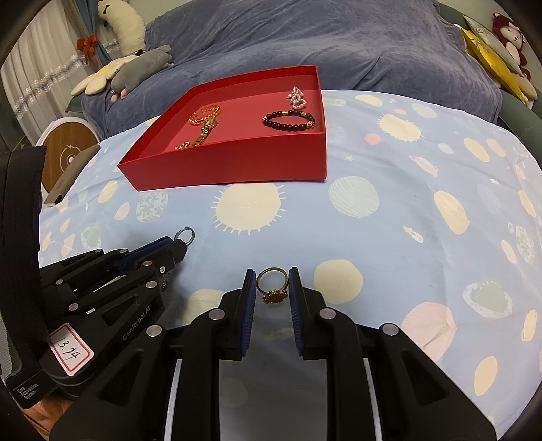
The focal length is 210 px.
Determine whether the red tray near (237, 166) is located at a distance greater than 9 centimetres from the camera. yes
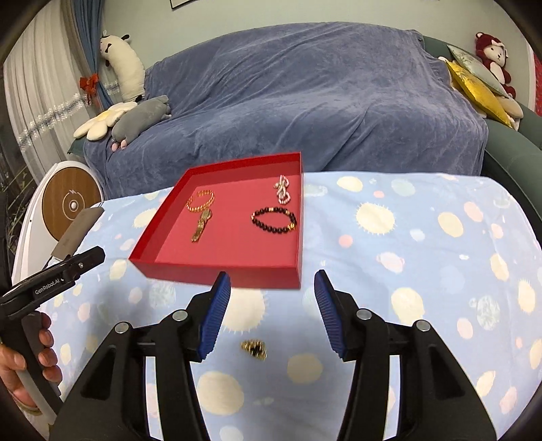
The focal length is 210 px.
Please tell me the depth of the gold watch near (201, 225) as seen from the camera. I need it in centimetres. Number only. 34.0
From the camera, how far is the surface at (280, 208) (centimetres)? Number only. 32.7
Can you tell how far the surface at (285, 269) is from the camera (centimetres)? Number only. 20.0
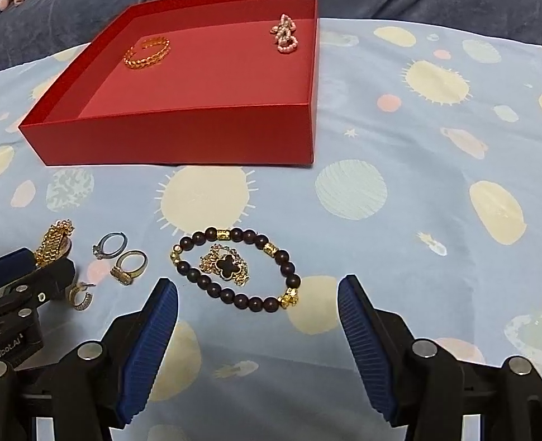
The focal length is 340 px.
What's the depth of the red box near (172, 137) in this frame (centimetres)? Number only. 21.7
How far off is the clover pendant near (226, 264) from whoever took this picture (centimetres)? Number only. 19.0
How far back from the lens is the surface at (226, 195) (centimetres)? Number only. 22.4
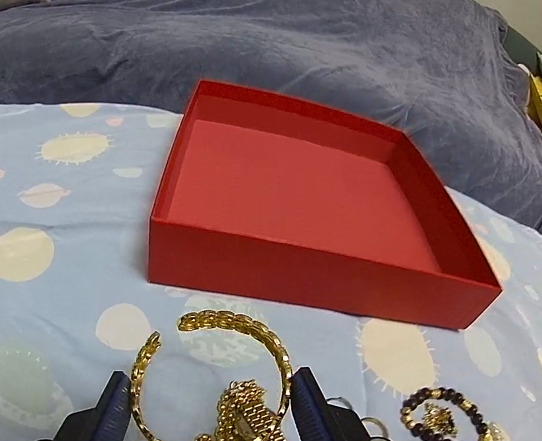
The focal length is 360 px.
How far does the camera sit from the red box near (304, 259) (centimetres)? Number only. 19.4
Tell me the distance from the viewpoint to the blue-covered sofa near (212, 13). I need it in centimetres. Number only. 94.6
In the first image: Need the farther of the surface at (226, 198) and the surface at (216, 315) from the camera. surface at (226, 198)
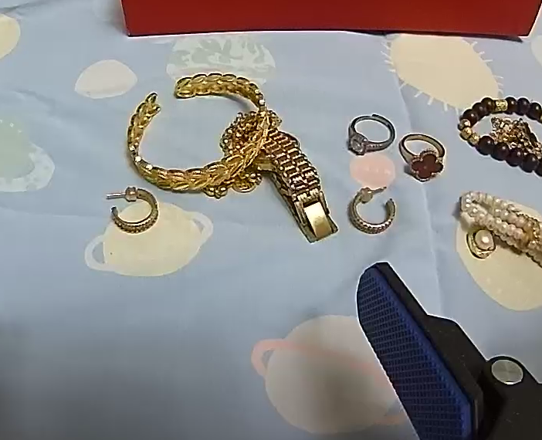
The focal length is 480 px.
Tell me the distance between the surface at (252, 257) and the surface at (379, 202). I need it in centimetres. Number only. 5.5
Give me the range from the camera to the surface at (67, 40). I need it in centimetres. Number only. 22.1
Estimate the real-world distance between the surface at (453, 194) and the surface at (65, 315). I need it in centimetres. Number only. 15.7
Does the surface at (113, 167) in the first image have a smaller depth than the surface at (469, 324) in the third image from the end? no
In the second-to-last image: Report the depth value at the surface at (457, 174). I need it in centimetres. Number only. 89.1
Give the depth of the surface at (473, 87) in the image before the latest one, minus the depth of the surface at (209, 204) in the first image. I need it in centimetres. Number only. 90.9
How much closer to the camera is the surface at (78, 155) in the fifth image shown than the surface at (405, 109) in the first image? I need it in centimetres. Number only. 6.5
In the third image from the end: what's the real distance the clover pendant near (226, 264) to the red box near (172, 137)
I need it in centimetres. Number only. 9.3
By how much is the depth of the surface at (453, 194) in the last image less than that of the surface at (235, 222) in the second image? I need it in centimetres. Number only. 14.2
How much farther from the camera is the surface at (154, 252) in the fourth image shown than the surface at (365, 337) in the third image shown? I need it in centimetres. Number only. 9.4
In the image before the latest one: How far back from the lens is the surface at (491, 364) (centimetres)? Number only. 23.9
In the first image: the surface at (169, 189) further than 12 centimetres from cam yes
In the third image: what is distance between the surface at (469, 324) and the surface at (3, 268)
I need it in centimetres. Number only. 28.1
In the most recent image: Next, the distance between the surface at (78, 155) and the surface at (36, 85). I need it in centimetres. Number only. 5.2
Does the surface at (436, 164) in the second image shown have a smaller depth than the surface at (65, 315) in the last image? no
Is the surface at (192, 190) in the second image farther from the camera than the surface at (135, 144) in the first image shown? yes
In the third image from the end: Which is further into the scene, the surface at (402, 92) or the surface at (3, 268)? surface at (402, 92)
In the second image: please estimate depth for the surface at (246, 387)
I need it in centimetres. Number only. 15.9
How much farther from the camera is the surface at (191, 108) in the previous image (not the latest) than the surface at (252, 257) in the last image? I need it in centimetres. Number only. 15.5
